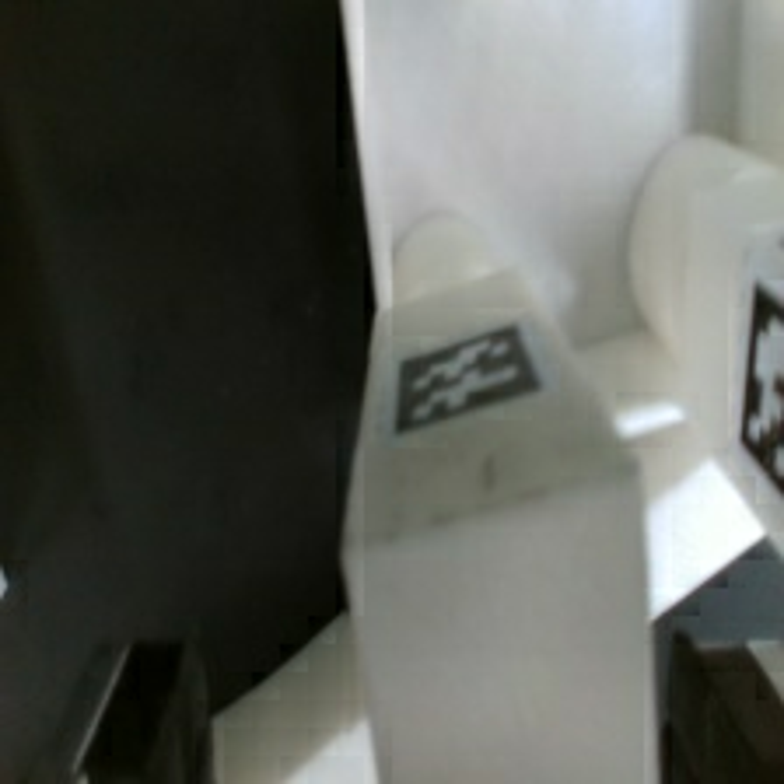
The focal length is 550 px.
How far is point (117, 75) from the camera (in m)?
0.132
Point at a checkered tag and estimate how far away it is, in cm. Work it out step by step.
Pixel: (495, 365)
Endpoints: (401, 396), (525, 357)
Size in pixels = √((525 - 401)² + (396 - 357)²) = 130 px
True size ≈ 1.9 cm
Distance from the camera = focal length × true size / size in pixels = 550 × 1.9 / 130 = 8.0 cm
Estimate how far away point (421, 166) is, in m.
0.141
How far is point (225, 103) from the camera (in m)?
0.135
